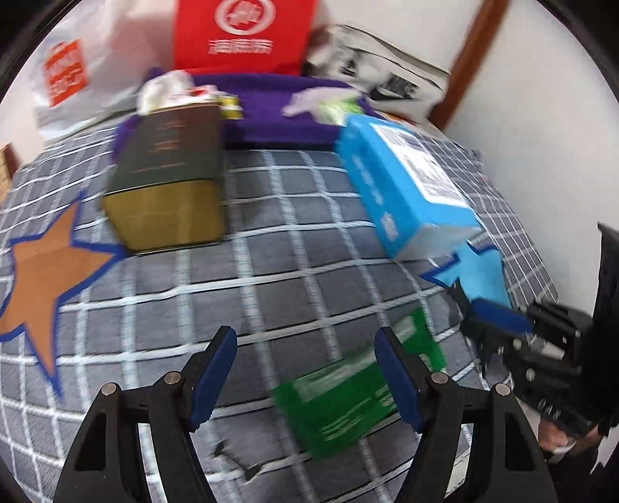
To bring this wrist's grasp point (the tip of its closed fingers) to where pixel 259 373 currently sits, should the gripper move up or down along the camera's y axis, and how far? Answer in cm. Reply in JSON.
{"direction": "down", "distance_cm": 2.6}

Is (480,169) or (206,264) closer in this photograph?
(206,264)

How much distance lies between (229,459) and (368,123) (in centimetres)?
29.9

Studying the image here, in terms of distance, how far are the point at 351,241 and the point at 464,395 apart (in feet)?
0.49

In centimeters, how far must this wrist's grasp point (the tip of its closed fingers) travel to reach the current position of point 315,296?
3.5

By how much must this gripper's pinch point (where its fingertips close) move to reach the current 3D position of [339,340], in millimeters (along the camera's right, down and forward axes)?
(22, 11, 17)

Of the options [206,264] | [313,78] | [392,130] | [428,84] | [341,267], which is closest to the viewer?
[206,264]

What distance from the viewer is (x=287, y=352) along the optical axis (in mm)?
137

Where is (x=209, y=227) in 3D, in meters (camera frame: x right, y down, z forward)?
(-0.064, -0.028, 0.148)

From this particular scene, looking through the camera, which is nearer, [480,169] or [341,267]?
[341,267]

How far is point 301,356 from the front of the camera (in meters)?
0.14

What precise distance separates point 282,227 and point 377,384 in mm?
134

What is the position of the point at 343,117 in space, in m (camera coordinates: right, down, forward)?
(0.046, -0.185, 0.247)

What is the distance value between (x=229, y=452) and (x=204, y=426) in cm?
2.1

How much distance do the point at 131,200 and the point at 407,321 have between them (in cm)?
20.2

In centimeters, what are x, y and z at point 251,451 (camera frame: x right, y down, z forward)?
(-3.0, 10.2, 10.2)

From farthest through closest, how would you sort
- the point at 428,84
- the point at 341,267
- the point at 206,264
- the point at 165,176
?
the point at 428,84 → the point at 341,267 → the point at 206,264 → the point at 165,176

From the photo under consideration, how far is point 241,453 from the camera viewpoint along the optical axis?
100 mm

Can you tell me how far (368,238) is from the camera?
199 millimetres

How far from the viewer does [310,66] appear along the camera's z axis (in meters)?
0.33

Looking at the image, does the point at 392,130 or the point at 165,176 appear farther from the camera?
the point at 392,130

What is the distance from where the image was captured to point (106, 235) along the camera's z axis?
0.462 ft

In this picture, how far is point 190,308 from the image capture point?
0.445ft

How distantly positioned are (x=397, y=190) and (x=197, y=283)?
0.521 feet

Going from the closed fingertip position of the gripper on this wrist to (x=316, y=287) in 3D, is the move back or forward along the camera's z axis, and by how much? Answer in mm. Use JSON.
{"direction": "forward", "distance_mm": 33}

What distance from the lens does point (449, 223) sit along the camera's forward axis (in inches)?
6.18

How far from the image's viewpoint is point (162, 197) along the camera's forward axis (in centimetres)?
11.3
